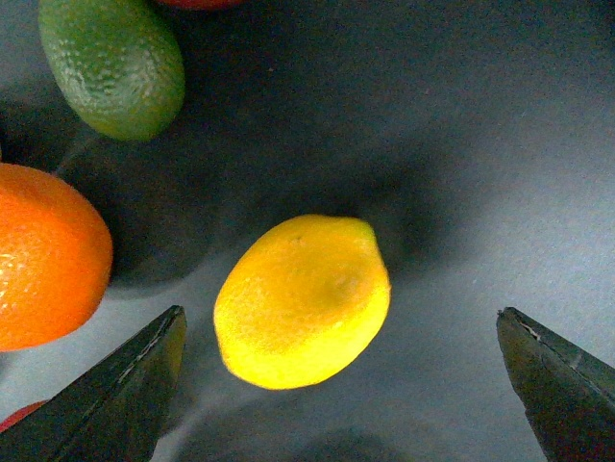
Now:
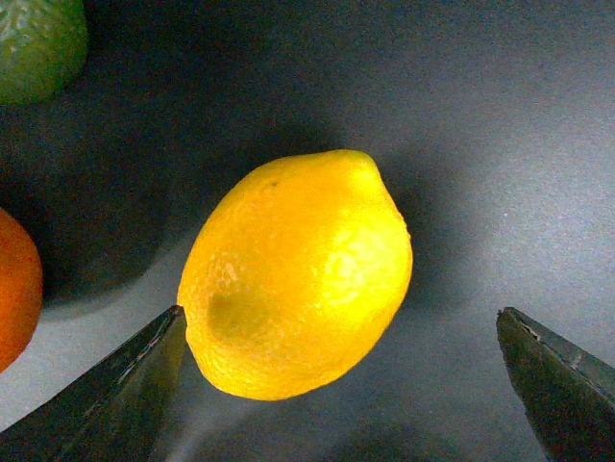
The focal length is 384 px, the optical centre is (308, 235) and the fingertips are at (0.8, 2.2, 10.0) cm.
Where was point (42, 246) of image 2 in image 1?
[115, 238]
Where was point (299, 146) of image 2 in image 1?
[325, 203]
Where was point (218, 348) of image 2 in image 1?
[239, 345]
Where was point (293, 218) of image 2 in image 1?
[308, 264]
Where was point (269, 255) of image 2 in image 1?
[287, 287]
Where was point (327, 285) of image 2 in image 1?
[322, 313]
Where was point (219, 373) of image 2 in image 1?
[236, 362]
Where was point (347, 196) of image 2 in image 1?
[348, 254]
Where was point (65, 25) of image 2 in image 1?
[172, 95]
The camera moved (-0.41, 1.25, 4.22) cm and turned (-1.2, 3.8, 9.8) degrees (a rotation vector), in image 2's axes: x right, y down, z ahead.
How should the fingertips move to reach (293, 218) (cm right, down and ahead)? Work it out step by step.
In image 1: (308, 264)
Lens distortion: small
Without the rotation = (308, 264) rotated by (1.2, -3.8, -9.8) degrees = (287, 258)
Shift in y = 258 - 218 = 40 px
Pixels from centre = 258 - 235 = 23 px
Depth = (focal length · move down - pixels from centre · move ahead) / shift = (384 · 1.25 - 23 · 4.22) / 40 = (480 - 97.06) / 40 = 382.94 / 40 = 9.6 cm
Right of the camera = (x - centre x) · depth / focal length = (293 - 308) · 9.6 / 384 = -0.4 cm
Down from the camera = (y - centre y) · depth / focal length = (218 - 235) · 9.6 / 384 = -0.4 cm
From the fingertips = (right, down, depth) - fingertips = (-0.4, -0.4, 9.6) - (0.8, 2.2, 10.0) = (-1.2, -2.6, -0.4) cm
Between the fingers? no
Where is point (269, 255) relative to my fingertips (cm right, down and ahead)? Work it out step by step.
In image 1: (287, 287)
Lens distortion: small
Without the rotation = (287, 287) rotated by (1.2, -3.8, -9.8) degrees = (270, 284)
Shift in y = 284 - 255 = 29 px
Pixels from centre = 284 - 235 = 49 px
Depth = (focal length · move down - pixels from centre · move ahead) / shift = (384 · 1.25 - 49 · 4.22) / 29 = (480 - 206.78) / 29 = 273.22 / 29 = 9.4 cm
Right of the camera = (x - centre x) · depth / focal length = (269 - 308) · 9.4 / 384 = -1.0 cm
Down from the camera = (y - centre y) · depth / focal length = (255 - 235) · 9.4 / 384 = 0.5 cm
From the fingertips = (right, down, depth) - fingertips = (-1.0, 0.5, 9.4) - (0.8, 2.2, 10.0) = (-1.8, -1.7, -0.6) cm
Between the fingers? no
